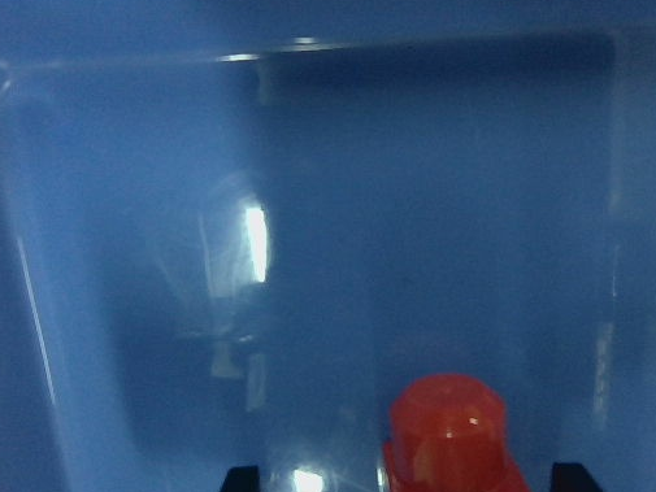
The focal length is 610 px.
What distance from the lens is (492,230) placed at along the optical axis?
0.169 m

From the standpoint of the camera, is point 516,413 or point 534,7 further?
point 516,413

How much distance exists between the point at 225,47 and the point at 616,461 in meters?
0.171

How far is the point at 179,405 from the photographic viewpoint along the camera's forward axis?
0.181 metres

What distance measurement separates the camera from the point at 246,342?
0.177m

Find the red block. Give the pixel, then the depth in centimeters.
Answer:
(459, 486), 14.7 centimeters

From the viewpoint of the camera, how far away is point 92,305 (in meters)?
0.173

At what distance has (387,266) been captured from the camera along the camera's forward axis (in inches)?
6.75

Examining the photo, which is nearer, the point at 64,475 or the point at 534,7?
the point at 534,7

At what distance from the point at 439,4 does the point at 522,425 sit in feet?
0.410

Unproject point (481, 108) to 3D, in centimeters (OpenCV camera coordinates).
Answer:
(4.0, -3.6, 16.0)

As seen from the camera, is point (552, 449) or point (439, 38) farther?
point (552, 449)

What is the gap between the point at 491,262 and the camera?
171mm

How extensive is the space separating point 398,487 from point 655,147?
115mm

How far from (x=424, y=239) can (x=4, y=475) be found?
0.437ft

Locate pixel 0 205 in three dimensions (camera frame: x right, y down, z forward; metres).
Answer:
(-0.086, -0.011, 0.166)

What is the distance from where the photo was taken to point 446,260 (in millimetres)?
171

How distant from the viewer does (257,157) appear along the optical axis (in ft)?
0.535
